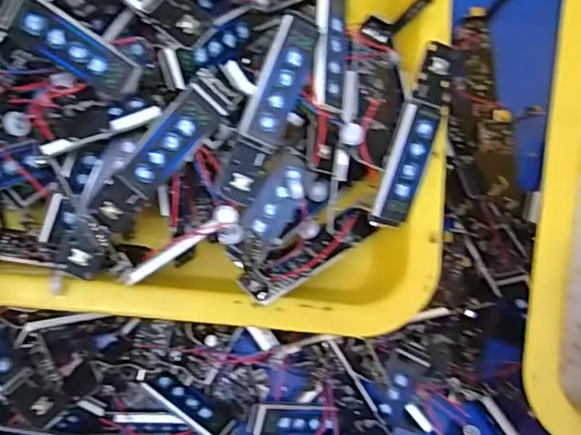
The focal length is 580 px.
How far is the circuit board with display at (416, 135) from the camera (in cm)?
25.1
